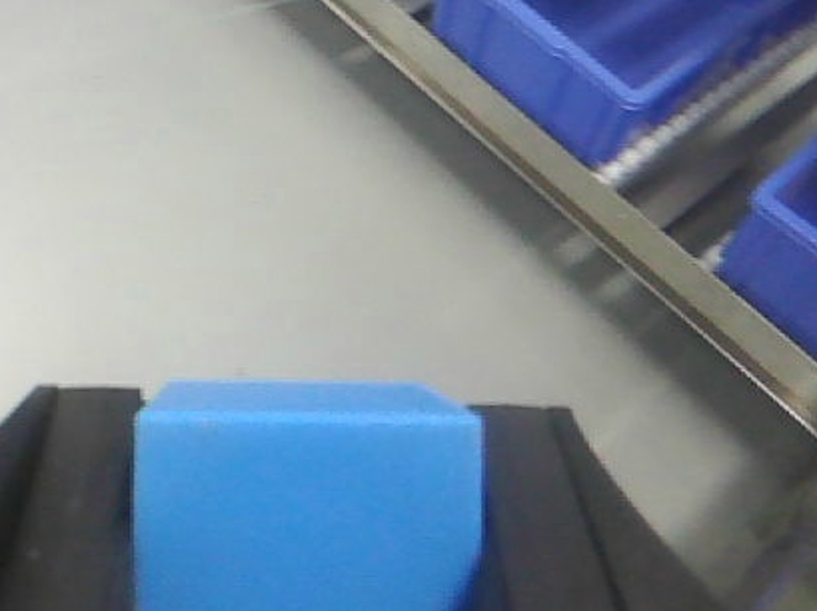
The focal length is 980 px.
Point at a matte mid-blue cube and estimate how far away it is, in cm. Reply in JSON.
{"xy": [308, 600], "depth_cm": 10.7}
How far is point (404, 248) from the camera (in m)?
1.421
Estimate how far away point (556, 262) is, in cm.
154.7
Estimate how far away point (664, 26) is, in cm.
160.2
